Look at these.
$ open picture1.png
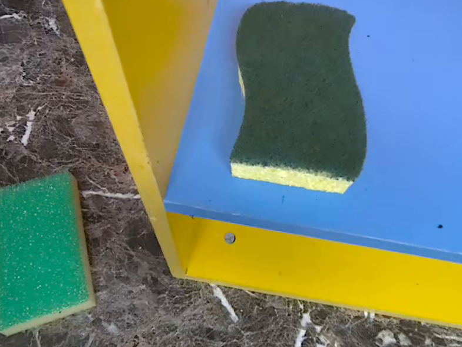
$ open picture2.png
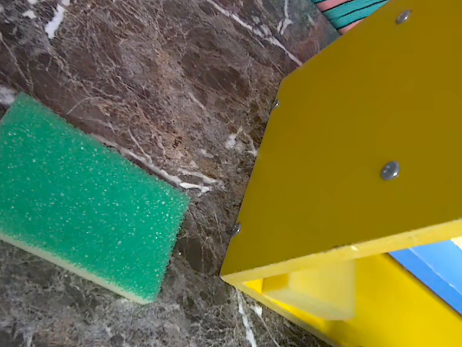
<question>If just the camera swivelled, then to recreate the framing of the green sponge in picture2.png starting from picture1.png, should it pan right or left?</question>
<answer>right</answer>
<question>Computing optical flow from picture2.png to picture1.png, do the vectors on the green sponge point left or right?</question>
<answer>right</answer>
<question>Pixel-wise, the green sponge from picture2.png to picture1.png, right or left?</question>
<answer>right</answer>
